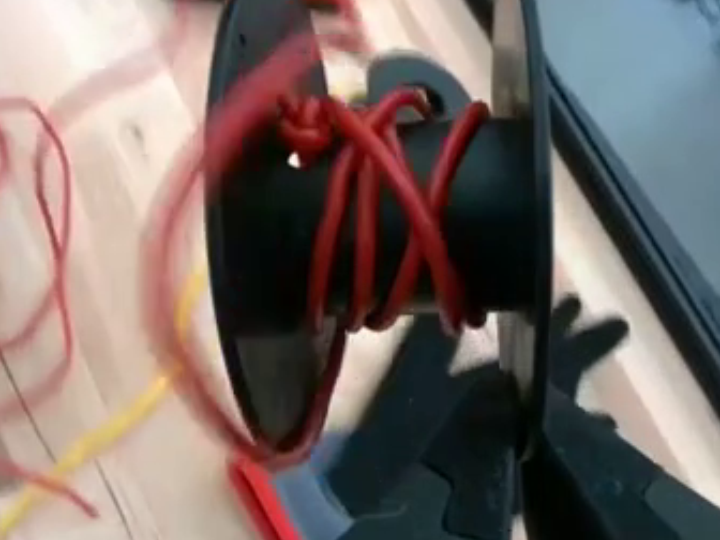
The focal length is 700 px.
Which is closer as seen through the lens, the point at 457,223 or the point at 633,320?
the point at 457,223

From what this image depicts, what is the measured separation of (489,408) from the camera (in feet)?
0.293

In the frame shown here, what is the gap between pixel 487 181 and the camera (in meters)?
0.097

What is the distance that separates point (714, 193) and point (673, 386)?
1669 millimetres

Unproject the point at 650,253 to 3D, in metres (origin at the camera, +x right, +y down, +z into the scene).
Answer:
(0.187, -0.011, 0.427)

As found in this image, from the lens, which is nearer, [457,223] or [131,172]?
[457,223]

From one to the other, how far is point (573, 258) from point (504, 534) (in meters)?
0.384

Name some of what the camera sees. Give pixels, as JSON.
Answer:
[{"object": "black reel", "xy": [384, 198]}]

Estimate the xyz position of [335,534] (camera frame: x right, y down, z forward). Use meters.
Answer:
(-0.009, 0.105, 0.275)

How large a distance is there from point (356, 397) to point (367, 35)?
23.6 centimetres

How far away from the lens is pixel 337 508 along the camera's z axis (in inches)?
11.12

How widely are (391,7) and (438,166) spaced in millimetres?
397

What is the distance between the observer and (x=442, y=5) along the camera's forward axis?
1.591ft

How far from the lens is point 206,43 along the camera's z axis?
389 millimetres

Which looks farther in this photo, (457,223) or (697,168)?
(697,168)

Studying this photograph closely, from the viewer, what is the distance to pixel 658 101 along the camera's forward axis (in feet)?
6.361

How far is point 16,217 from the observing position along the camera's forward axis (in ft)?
1.013

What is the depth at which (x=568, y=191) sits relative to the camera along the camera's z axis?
1.475ft
